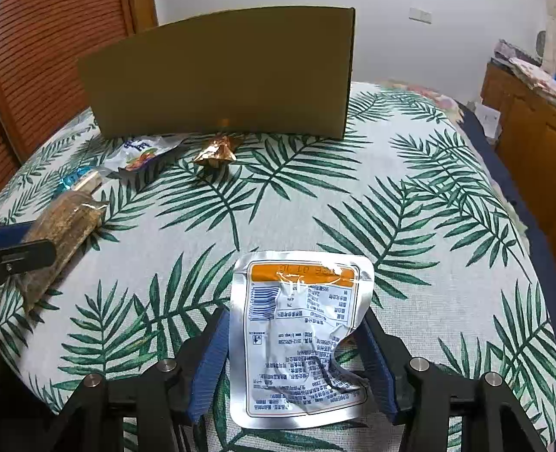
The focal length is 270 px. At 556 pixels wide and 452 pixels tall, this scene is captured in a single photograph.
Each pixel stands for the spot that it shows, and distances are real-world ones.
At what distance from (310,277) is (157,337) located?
0.09 m

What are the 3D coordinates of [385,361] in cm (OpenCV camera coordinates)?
(3.5, 4.3, 7.3)

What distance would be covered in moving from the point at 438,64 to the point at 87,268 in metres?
2.23

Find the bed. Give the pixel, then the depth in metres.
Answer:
[406,227], 0.160 metres

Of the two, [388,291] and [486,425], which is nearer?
[486,425]

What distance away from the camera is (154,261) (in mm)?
153

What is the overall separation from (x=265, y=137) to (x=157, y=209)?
11.9cm

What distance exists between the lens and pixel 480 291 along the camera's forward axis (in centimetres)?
12.3

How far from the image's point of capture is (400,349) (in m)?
0.08

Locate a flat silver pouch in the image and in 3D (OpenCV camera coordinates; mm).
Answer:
(299, 339), at (8, 46, 101)

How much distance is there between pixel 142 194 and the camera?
0.660ft

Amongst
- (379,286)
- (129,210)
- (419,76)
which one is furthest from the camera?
(419,76)

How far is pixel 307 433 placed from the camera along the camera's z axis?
0.280 feet

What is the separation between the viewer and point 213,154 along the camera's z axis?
0.20 m

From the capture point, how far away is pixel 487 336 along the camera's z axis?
0.340 feet

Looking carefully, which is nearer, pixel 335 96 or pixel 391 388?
pixel 391 388

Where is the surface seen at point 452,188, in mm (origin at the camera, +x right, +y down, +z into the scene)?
(145, -34, 186)

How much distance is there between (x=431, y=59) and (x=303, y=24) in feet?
6.61

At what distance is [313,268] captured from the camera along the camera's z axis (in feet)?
0.39
